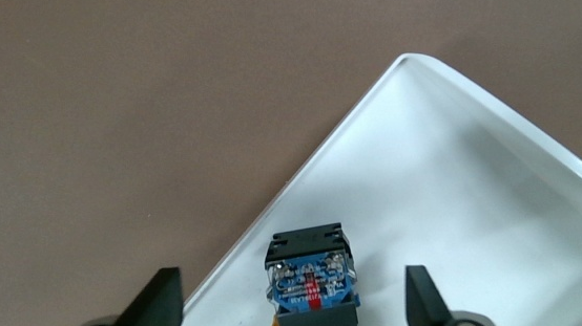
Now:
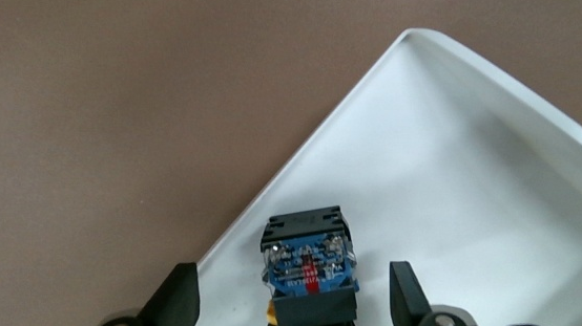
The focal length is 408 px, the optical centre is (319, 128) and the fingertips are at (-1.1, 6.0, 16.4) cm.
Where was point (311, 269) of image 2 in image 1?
[313, 287]
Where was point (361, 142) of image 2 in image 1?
[360, 161]
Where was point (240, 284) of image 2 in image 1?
[245, 298]
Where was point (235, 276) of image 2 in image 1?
[241, 290]
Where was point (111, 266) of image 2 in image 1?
[119, 277]
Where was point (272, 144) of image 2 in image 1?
[275, 158]
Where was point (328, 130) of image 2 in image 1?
[328, 151]
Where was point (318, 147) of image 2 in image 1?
[319, 166]
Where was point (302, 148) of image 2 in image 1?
[303, 168]
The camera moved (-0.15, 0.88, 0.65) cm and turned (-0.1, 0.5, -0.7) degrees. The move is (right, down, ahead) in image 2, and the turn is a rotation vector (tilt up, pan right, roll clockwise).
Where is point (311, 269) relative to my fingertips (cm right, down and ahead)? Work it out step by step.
Same point in image 1: (313, 287)
Lens distortion: small
Without the rotation = (313, 287) rotated by (0.1, -0.5, 0.7) degrees = (308, 286)
Parallax in y = 286 − 269 = 17 px
Pixels from centre = 286 − 128 = 158 px
Depth = (focal length × move down − pixels from centre × move ahead) / parallax = (408 × 0.88 − 158 × 0.65) / 17 = (359.04 − 102.7) / 17 = 256.34 / 17 = 15.1 cm
Right of the camera = (x − centre x) × depth / focal length = (311 − 319) × 15.1 / 408 = -0.3 cm
Down from the camera = (y − centre y) × depth / focal length = (269 − 128) × 15.1 / 408 = 5.2 cm
Offset = (right, down, depth) − fingertips = (-0.3, 5.2, 15.1) − (-1.1, 6.0, 16.4) = (0.8, -0.8, -1.3) cm
Is that point where the fingertips would close? yes
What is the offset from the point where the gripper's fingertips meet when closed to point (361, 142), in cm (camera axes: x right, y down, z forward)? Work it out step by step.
Same point in image 1: (360, 161)
Lens distortion: small
Without the rotation = (360, 161) rotated by (0.1, -0.5, 0.7) degrees = (356, 161)
Parallax in y = 161 − 142 = 19 px
Pixels from centre = 161 − 128 = 33 px
Depth = (focal length × move down − pixels from centre × move ahead) / parallax = (408 × 0.88 − 33 × 0.65) / 19 = (359.04 − 21.45) / 19 = 337.59 / 19 = 17.8 cm
Right of the camera = (x − centre x) × depth / focal length = (361 − 319) × 17.8 / 408 = 1.8 cm
Down from the camera = (y − centre y) × depth / focal length = (142 − 128) × 17.8 / 408 = 0.6 cm
Offset = (right, down, depth) − fingertips = (1.8, 0.6, 17.8) − (-1.1, 6.0, 16.4) = (2.9, -5.4, 1.4) cm
Is that point where the fingertips would close? no
